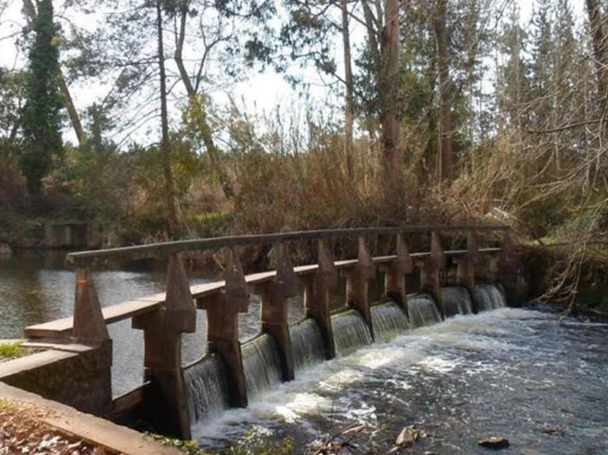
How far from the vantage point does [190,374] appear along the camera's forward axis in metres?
7.83

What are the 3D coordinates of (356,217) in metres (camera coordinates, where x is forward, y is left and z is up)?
(17.62, -1.31, 0.25)

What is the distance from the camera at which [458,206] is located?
17.5 m

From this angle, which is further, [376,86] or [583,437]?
[376,86]

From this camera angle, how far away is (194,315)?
290 inches

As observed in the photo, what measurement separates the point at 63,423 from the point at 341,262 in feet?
27.5

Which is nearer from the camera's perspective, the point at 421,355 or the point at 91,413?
the point at 91,413

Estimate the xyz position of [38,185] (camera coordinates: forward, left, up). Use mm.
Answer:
(29939, 11322, 1779)

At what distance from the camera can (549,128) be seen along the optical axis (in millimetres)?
5198

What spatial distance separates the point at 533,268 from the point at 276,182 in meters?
6.97

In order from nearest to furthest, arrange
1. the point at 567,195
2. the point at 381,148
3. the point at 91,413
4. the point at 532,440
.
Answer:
the point at 91,413
the point at 532,440
the point at 567,195
the point at 381,148

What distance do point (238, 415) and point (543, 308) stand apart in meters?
10.1

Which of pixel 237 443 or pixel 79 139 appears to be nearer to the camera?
pixel 237 443

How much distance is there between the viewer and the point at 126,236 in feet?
87.3

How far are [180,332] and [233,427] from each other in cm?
131

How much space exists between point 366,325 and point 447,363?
72.0 inches

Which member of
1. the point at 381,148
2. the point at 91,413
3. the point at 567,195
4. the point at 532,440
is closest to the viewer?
the point at 91,413

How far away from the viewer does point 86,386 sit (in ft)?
19.7

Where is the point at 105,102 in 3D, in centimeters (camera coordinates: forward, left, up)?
(2758, 782, 492)

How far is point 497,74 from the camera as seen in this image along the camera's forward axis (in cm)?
1182

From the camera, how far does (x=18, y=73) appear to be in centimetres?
3025

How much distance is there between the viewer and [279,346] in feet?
31.4

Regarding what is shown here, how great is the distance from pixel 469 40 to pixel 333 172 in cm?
1204
